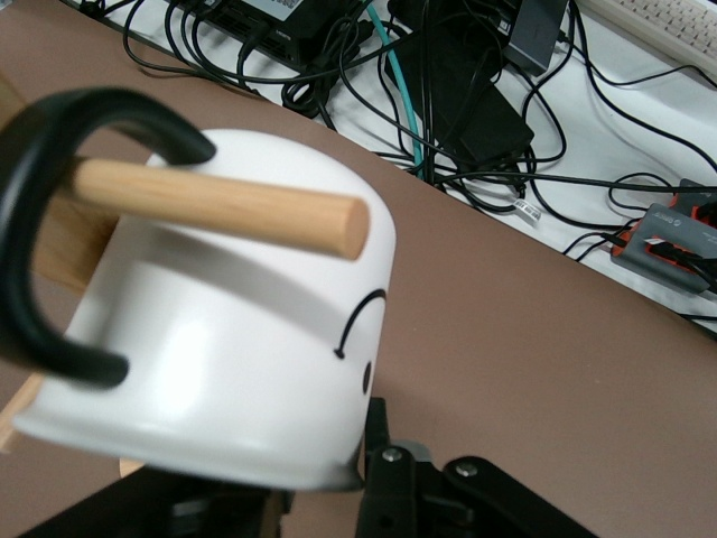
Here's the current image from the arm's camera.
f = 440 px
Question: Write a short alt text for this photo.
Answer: A white mug with a black handle tilted by a black gripper, with tangled cables behind it.

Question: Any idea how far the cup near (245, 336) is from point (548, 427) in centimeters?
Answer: Approx. 37.1 centimetres.

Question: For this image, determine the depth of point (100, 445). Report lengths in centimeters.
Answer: Approx. 8.7 centimetres.

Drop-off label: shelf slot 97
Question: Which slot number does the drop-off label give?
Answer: Slot 97

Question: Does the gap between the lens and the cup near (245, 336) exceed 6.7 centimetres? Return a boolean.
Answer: True

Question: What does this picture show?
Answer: A close view over a brown surface shows a white mug and a wooden rod near a black gripper, with black cables and electronic devices on a white surface beyond.

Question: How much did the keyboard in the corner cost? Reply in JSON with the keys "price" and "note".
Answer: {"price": null, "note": "The photo doesn't show what the keyboard cost."}

